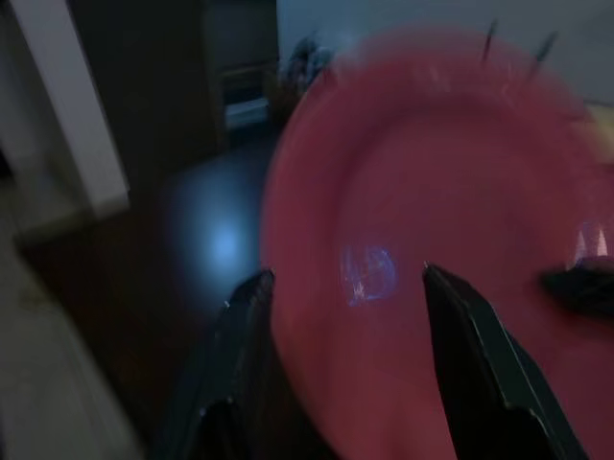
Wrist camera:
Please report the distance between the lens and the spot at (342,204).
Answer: 16.8 centimeters
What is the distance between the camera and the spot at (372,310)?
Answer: 16.5 centimeters
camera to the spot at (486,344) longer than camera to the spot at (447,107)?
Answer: no
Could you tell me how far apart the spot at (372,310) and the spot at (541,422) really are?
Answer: 10.2 centimeters
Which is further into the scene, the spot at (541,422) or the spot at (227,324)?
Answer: the spot at (227,324)
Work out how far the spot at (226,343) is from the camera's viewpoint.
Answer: 7.8 centimeters
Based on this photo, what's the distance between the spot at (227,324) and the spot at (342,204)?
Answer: 9.5 centimeters
